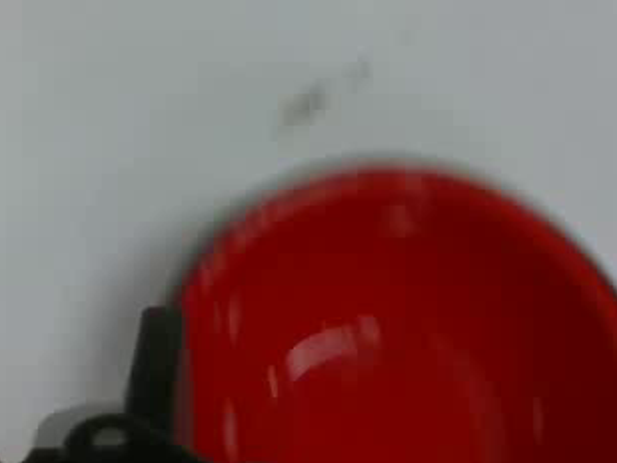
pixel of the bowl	column 416, row 350
